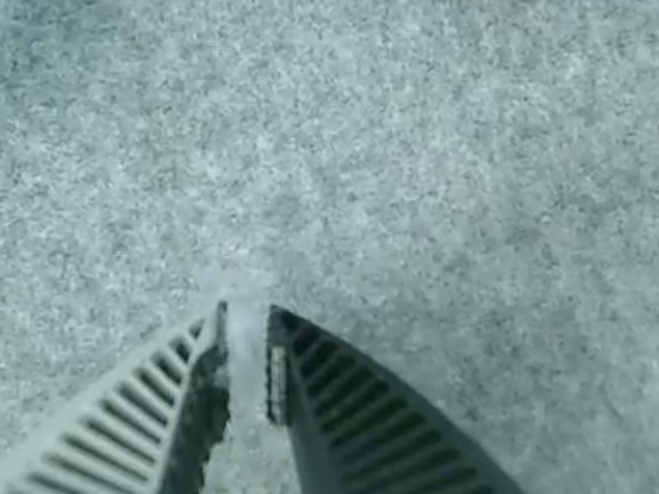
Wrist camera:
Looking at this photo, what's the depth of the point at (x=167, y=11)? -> around 23.0 cm
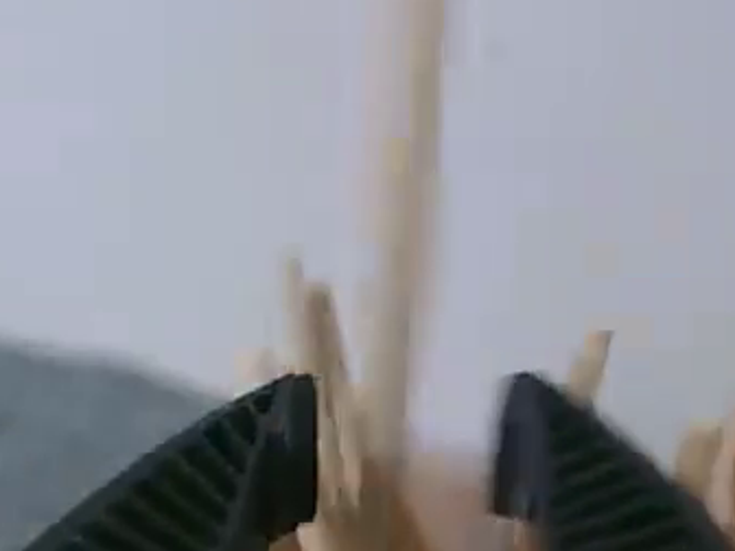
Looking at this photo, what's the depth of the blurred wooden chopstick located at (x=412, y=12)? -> around 28.6 cm
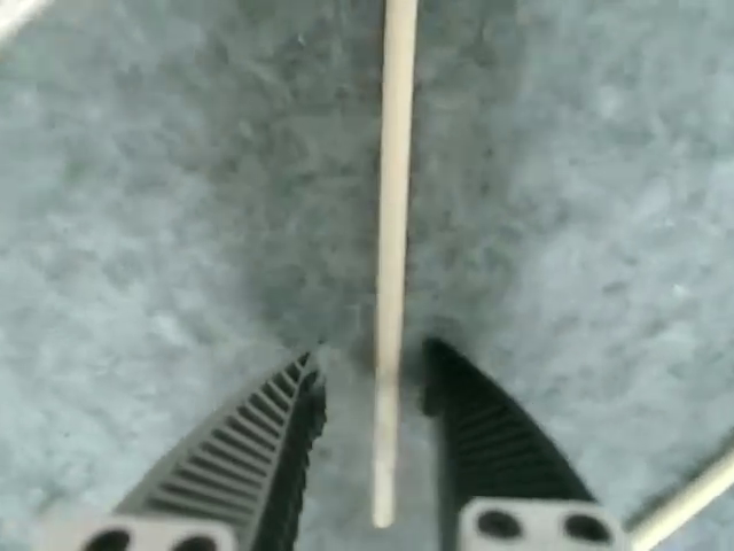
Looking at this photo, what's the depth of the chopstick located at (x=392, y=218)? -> around 10.7 cm
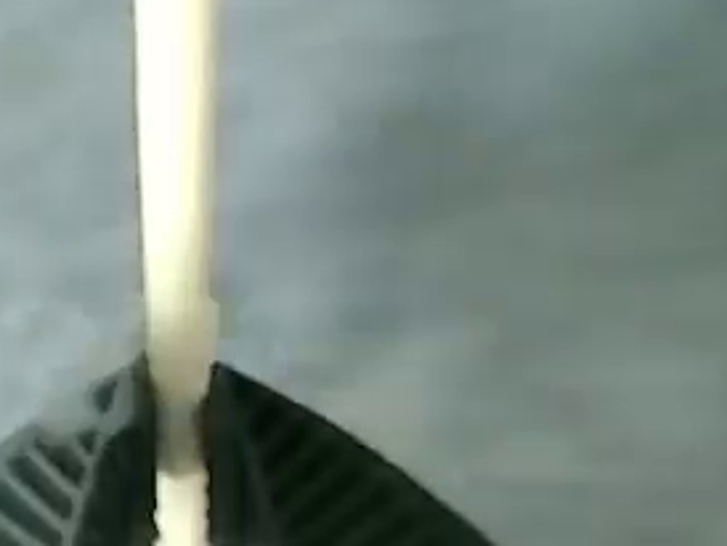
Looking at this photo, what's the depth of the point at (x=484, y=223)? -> around 15.7 cm
